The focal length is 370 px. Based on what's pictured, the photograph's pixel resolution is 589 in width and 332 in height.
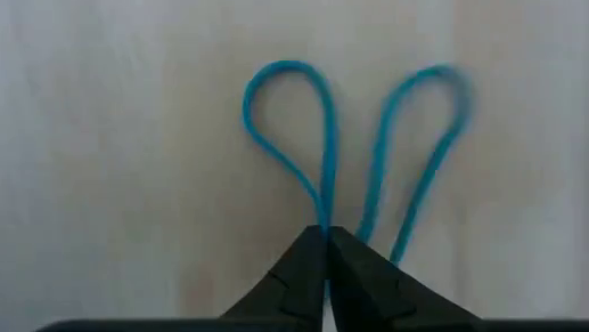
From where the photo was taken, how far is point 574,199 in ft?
0.428

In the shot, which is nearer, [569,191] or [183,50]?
[183,50]

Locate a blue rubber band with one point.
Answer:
(312, 156)

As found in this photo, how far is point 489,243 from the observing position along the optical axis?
12.7 centimetres

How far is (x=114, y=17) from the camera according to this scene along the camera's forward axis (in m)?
0.099

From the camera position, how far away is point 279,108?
0.109 meters

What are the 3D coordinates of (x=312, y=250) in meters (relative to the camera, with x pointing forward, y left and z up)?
(0.086, -0.004, -0.020)

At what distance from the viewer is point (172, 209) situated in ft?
0.354

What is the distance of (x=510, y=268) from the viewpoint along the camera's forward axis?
0.425 feet

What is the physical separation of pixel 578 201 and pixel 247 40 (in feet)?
0.415

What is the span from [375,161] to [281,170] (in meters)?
0.029

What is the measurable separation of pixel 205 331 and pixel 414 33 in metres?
0.107

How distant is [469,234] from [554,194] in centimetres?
3.4

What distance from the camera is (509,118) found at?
122 millimetres

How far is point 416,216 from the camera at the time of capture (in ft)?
0.395

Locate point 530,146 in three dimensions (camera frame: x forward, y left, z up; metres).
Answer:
(0.125, -0.080, 0.006)

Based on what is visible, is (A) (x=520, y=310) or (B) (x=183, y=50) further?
(A) (x=520, y=310)
